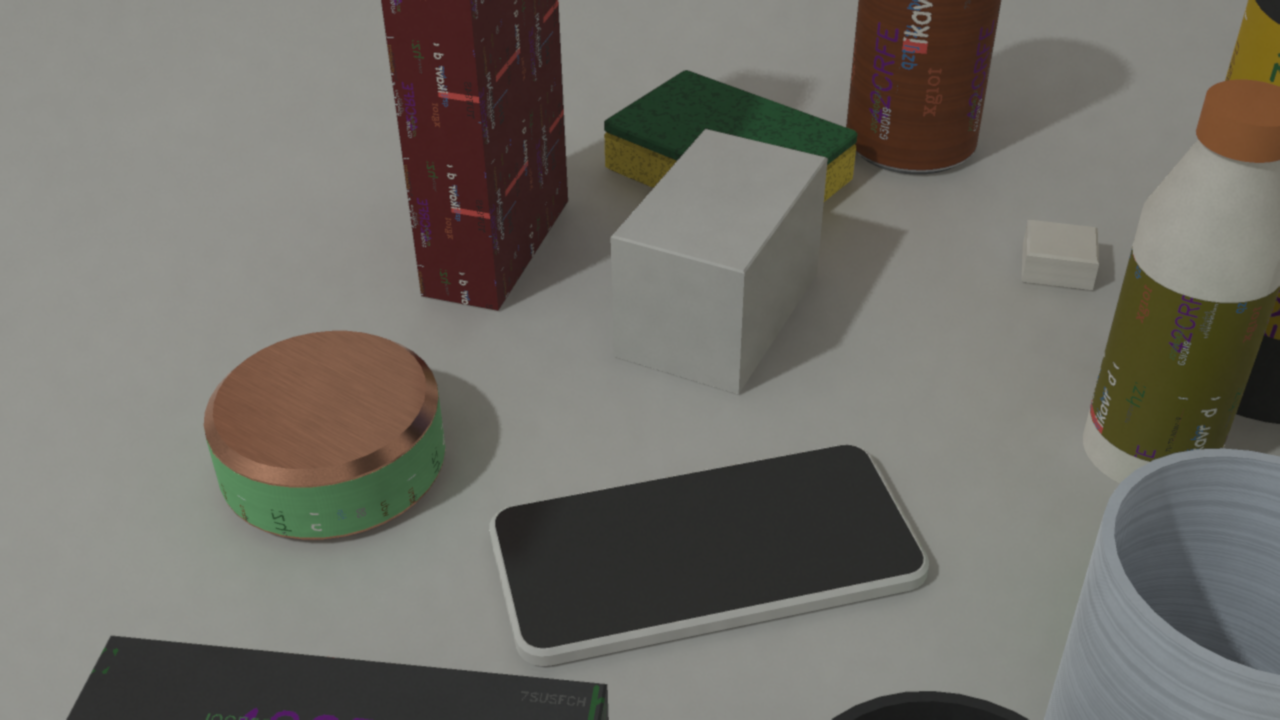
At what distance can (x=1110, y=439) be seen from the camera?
516 millimetres

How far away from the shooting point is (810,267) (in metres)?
0.610

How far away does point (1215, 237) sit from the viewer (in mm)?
450

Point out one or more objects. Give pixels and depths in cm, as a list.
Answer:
- can (326,434): 49.4 cm

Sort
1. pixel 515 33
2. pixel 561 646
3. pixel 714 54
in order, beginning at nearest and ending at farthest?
1. pixel 561 646
2. pixel 515 33
3. pixel 714 54

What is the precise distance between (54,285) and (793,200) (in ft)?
1.085

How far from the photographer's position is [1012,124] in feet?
2.379

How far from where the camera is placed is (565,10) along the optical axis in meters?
0.832

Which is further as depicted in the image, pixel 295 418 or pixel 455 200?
pixel 455 200

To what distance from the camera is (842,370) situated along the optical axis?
57.3cm

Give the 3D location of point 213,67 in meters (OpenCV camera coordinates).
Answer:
(-0.239, -0.164, 0.781)

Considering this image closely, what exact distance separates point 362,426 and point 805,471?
0.162 metres

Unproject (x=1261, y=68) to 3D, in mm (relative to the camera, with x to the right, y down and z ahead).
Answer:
(215, -101, 483)

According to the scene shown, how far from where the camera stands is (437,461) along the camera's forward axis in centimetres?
51.9

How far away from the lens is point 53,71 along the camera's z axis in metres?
0.779

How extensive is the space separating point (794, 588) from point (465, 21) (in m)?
0.239

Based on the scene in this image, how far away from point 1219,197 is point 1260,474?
113 mm

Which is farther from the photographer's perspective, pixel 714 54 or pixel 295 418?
pixel 714 54
